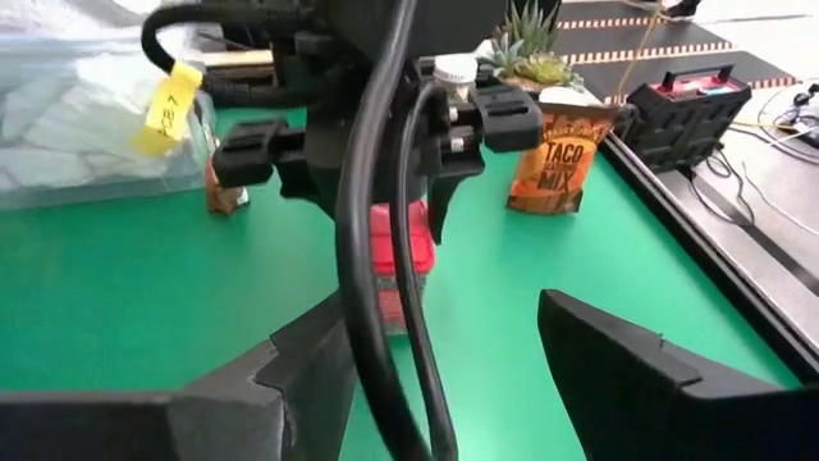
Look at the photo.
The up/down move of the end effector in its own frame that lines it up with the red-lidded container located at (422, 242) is 4.8 cm down.
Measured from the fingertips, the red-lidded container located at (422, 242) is 16.9 cm away.
